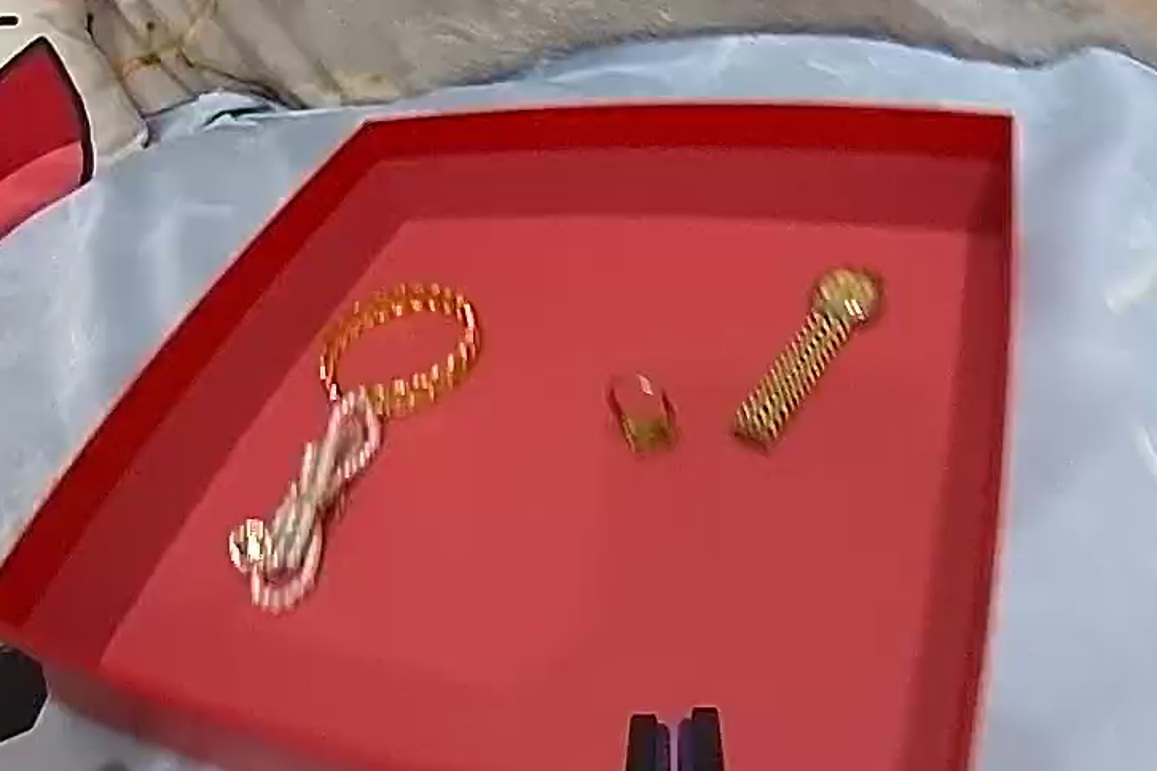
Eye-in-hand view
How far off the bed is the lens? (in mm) It's 196 millimeters up.
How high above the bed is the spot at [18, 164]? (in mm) It's 44 millimeters up.
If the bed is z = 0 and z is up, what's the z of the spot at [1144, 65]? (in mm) It's 45 millimeters up.
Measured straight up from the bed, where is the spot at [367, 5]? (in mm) Its height is 60 millimeters.
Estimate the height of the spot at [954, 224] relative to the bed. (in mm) It's 20 millimeters up.
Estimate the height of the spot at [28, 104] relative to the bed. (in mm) It's 72 millimeters up.
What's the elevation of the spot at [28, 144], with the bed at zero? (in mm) It's 51 millimeters up.
